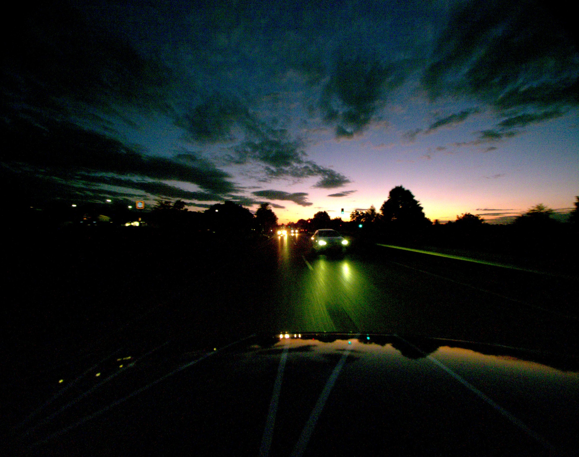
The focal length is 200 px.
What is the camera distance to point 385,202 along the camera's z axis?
47329mm

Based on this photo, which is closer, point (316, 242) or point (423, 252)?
point (423, 252)

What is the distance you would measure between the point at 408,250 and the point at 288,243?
50.6ft

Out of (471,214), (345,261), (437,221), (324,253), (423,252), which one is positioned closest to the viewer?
(423,252)

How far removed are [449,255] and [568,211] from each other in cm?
8637

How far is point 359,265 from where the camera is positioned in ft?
28.3

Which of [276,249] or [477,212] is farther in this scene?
[477,212]

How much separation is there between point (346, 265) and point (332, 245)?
4.93m

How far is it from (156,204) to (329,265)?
83360 mm

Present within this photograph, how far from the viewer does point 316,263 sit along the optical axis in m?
9.52

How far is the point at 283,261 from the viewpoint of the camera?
10.2 meters

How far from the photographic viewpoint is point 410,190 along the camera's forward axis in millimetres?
47708

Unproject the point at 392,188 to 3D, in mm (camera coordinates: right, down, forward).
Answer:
(24076, -9912, 48103)

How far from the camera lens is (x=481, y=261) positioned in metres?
5.22

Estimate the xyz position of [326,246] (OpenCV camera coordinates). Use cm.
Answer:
(235, 105, 1351)

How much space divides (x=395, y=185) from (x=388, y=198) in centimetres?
330

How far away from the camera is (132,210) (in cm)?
7705

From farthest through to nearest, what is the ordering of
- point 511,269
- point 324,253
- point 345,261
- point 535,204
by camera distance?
point 535,204, point 324,253, point 345,261, point 511,269

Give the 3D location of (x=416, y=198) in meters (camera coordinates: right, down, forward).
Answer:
(30.20, -7.78, 48.91)

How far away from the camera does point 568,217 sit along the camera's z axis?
2136 inches

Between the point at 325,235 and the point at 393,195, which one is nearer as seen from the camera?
the point at 325,235

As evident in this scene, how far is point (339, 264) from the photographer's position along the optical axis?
9.08 m

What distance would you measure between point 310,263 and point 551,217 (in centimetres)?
8909
